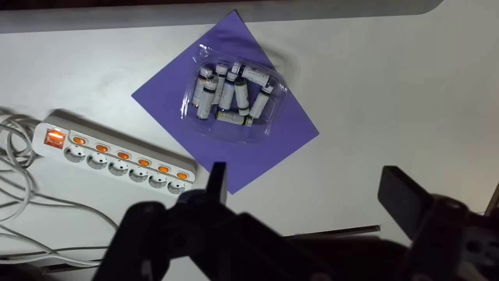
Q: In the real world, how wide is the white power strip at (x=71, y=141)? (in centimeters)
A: 9.2 centimeters
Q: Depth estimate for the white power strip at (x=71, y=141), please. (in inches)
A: 21.8 inches
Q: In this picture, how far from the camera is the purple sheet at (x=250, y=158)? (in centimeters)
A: 67.0 centimeters
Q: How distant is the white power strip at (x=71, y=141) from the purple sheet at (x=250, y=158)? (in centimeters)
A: 36.7 centimeters
